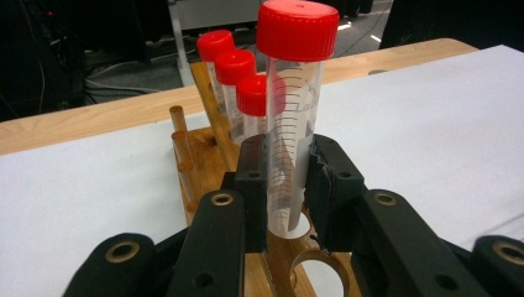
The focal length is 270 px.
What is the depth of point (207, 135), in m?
0.267
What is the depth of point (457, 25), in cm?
114.2
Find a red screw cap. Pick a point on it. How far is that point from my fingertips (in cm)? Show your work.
Where the fingertips would meet: pixel (284, 166), depth ≈ 11.4 cm
Red screw cap: pixel (297, 22), depth ≈ 5.8 cm
Forward = object depth - fingertip depth = 5.8 - 11.4 = -5.6 cm
Right of the fingertips ≈ -0.2 cm
Down from the fingertips ≈ -3.5 cm
Total distance = √(forward² + right² + down²) = √((-5.6)² + (-0.2)² + (-3.5)²) = 6.6 cm
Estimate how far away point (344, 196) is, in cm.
7.5
